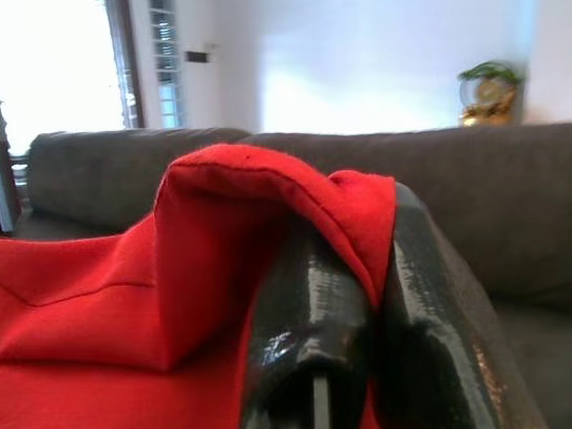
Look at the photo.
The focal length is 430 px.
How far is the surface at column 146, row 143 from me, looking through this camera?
roughly 84.7 centimeters
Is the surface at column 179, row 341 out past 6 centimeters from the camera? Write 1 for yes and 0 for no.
1
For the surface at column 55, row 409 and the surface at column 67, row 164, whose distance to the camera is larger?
the surface at column 67, row 164
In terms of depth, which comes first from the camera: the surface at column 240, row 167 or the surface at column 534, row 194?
the surface at column 240, row 167
